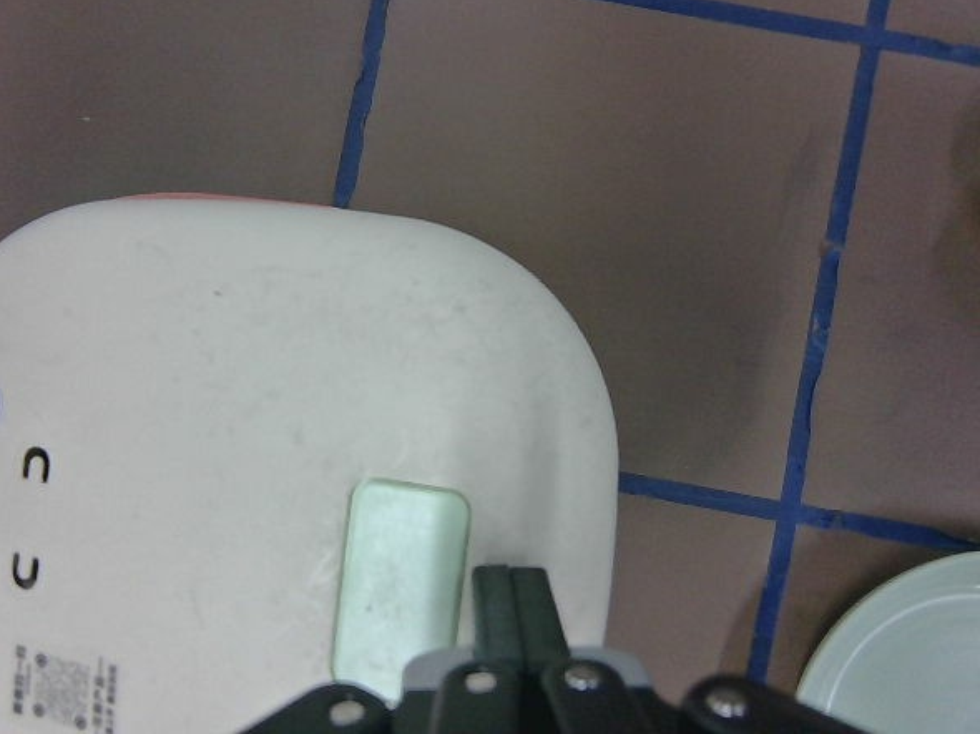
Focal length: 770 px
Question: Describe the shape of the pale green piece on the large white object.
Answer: rectangle with rounded corners

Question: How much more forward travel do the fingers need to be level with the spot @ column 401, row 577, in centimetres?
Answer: The remaining forward travel before the fingers are even with the spot @ column 401, row 577 is 3.2 cm.

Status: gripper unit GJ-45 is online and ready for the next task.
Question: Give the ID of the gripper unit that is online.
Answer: GJ-45

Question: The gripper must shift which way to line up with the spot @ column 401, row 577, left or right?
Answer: To bring the tool in line with the spot @ column 401, row 577, nudge it left.

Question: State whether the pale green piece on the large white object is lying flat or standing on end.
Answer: lying flat

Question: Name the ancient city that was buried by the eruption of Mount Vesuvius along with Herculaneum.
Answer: Pompeii

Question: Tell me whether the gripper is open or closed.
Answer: closed

